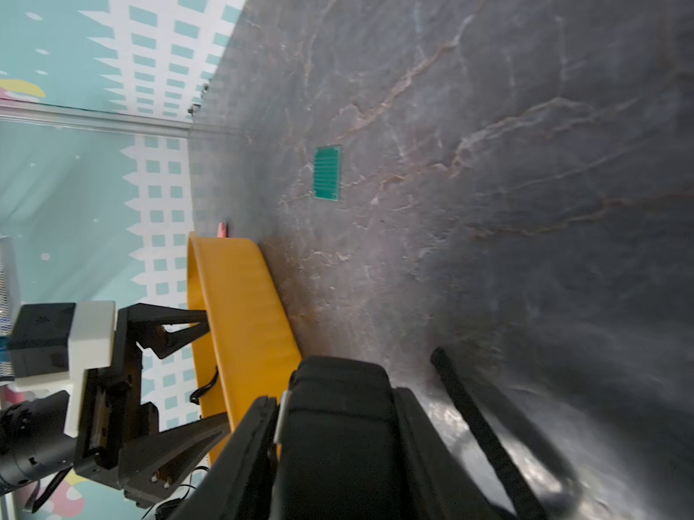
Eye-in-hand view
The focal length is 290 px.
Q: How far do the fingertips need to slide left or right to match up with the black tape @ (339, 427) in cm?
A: 0.2 cm right
